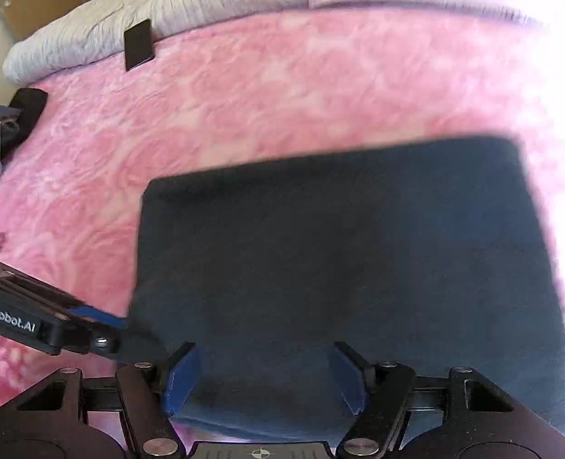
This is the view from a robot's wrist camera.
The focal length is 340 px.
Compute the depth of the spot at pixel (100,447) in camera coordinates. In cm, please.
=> I'd say 4.8 cm.
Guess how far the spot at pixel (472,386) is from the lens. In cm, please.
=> Roughly 7.6 cm.
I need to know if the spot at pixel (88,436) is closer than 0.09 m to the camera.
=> yes
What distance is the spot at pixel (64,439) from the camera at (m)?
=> About 0.047 m from the camera.
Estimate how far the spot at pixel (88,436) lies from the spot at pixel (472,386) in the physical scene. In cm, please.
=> About 9.5 cm.
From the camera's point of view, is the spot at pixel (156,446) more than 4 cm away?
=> yes
